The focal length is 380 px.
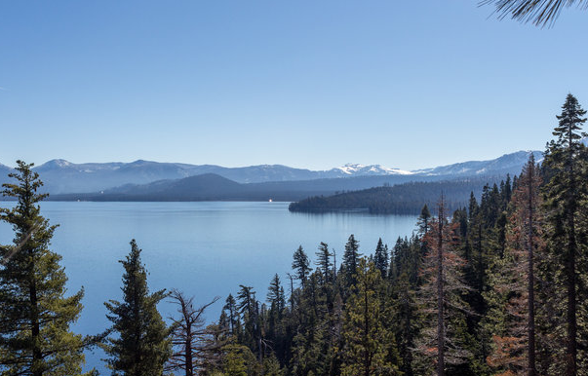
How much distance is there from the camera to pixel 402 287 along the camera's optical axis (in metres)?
30.8

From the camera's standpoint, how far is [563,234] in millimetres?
14769

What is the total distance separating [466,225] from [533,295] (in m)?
53.0

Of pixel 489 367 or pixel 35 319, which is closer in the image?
pixel 35 319

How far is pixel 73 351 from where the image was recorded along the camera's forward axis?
13824 mm

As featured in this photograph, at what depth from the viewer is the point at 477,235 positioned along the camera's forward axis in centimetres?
4578

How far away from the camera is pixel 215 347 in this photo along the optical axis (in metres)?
17.9

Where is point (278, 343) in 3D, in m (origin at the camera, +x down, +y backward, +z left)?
(22.58, -54.09, 2.40)

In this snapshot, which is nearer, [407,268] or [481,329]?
[481,329]

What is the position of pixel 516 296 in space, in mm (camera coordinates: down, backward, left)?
(7472, -27086, -15034)

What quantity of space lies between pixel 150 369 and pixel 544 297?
58.9ft

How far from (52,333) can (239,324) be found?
138ft

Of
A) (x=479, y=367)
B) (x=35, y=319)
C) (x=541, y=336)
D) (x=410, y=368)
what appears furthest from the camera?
(x=410, y=368)

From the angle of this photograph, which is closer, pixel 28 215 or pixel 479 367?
pixel 28 215

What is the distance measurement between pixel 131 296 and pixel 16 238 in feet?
17.1

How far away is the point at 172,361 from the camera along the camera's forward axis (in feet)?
59.7

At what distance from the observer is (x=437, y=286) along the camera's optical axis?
52.2 ft

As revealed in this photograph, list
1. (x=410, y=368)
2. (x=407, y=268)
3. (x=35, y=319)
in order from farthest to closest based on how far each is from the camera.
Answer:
(x=407, y=268)
(x=410, y=368)
(x=35, y=319)

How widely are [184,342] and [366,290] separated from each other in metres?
9.18

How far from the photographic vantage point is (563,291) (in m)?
15.9

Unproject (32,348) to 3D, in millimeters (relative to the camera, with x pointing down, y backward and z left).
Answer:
(5701, -12468, 9290)

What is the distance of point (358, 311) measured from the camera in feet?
63.1

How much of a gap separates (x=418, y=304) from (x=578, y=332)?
7.01m
